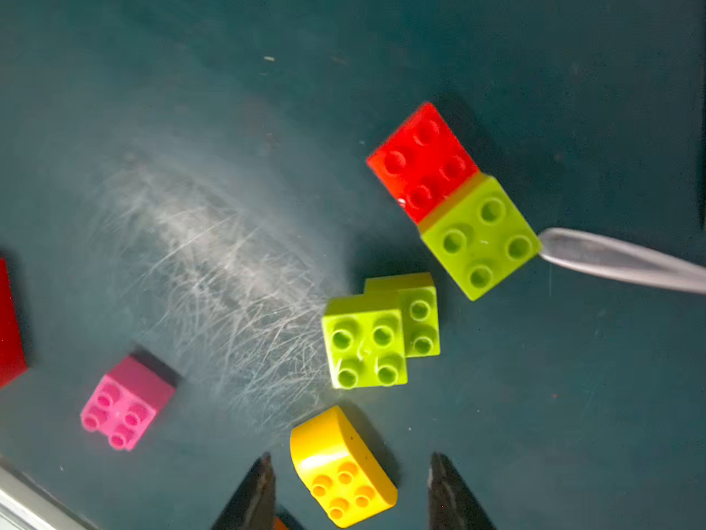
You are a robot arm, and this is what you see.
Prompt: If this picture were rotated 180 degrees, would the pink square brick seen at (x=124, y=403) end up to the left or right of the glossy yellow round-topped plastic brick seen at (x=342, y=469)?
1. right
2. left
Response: 1

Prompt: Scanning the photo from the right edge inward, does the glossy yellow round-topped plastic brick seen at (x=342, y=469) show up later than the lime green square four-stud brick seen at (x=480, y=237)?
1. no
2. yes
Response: 2

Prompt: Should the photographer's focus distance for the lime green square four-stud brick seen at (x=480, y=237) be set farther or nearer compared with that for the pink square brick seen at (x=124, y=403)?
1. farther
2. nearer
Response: 2

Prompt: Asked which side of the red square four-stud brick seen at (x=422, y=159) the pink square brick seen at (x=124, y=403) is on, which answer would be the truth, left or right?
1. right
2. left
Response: 2

